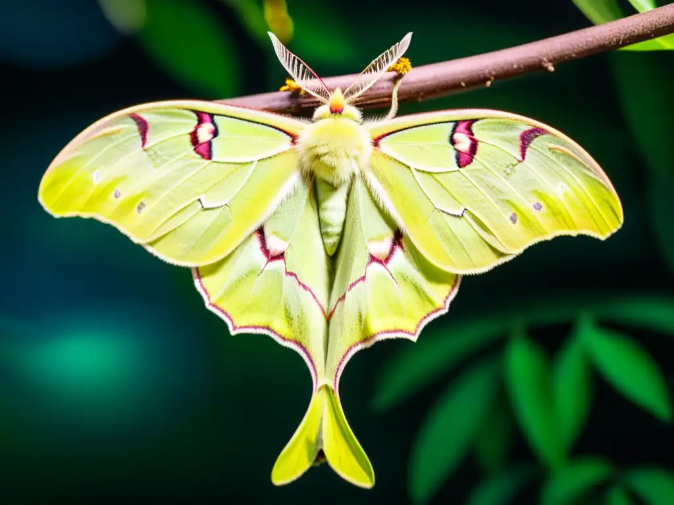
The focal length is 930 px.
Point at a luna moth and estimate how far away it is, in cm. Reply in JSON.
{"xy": [330, 219], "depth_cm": 17.6}
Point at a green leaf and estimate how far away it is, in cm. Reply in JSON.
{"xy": [533, 398], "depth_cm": 22.6}
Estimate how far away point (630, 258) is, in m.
0.261
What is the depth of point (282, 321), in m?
0.177
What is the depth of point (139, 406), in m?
0.274
